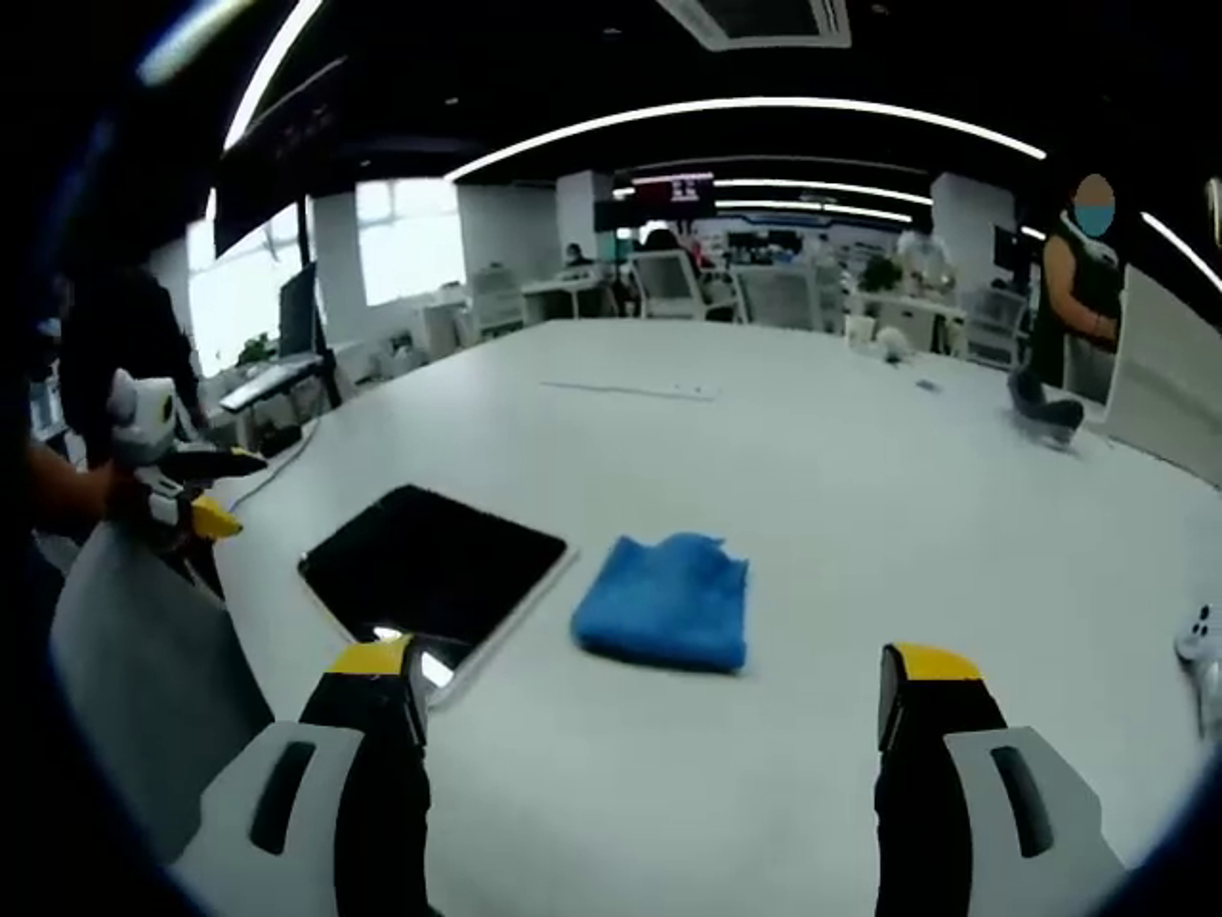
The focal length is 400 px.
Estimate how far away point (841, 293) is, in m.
2.246
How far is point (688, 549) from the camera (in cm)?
25.3
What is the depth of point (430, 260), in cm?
448.0
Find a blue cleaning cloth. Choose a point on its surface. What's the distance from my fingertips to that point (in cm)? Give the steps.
Where the fingertips would meet: pixel (667, 633), depth ≈ 12.8 cm
Blue cleaning cloth: pixel (663, 602), depth ≈ 21.8 cm
Forward = object depth − fingertip depth = 21.8 − 12.8 = 9.0 cm
Right of the fingertips ≈ 0.5 cm
Down from the fingertips ≈ 2.0 cm
Straight-line distance = √(forward² + right² + down²) = √(9.0² + 0.5² + 2.0²) = 9.2 cm
